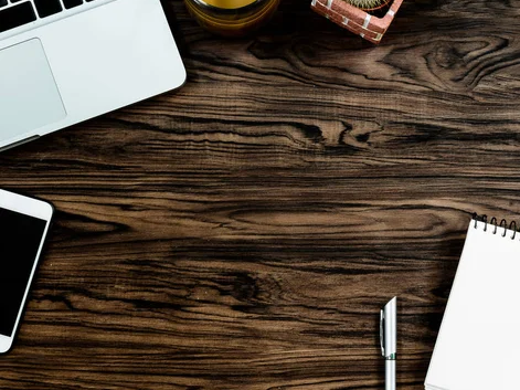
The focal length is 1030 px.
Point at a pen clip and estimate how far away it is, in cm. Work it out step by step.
Position in the image: (382, 331)
Endpoints: (381, 309), (383, 356)
Size in pixels = √((383 - 381)² + (356 - 309)²) = 47 px
True size ≈ 4.0 cm
Distance = focal length × true size / size in pixels = 1030 × 4.0 / 47 = 87.7 cm
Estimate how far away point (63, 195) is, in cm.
90.7
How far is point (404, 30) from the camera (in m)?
0.912
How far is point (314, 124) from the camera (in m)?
0.909
